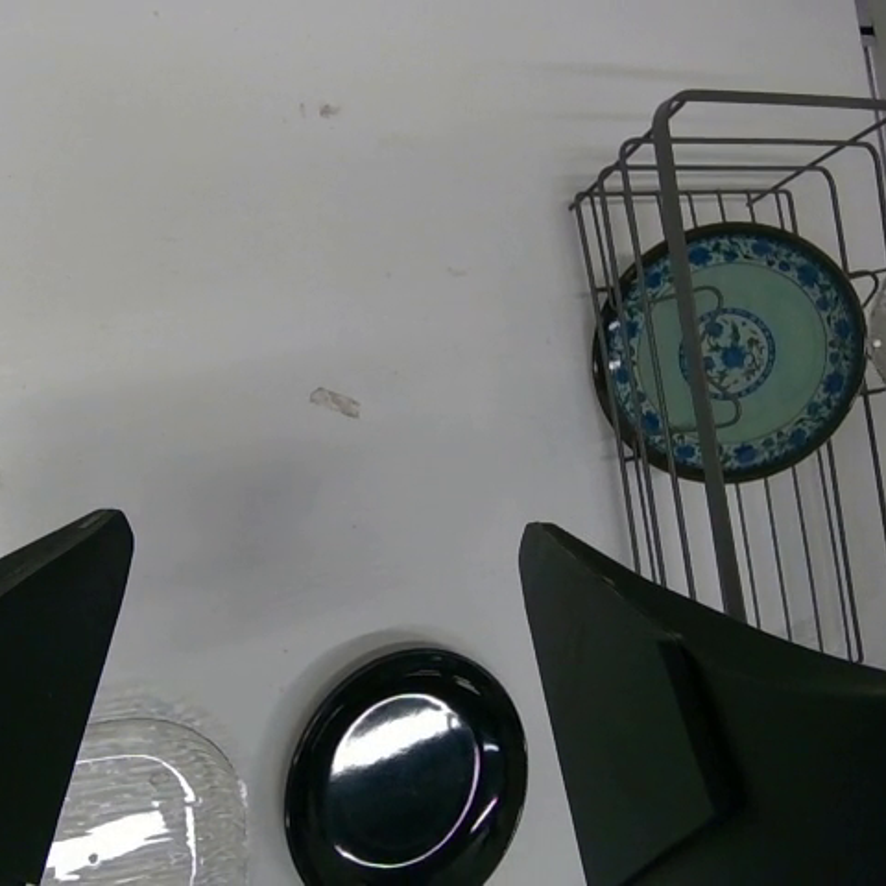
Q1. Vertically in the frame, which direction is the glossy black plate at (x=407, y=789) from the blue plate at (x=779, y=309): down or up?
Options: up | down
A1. down

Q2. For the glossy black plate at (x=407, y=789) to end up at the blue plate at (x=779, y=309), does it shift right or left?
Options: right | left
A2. right

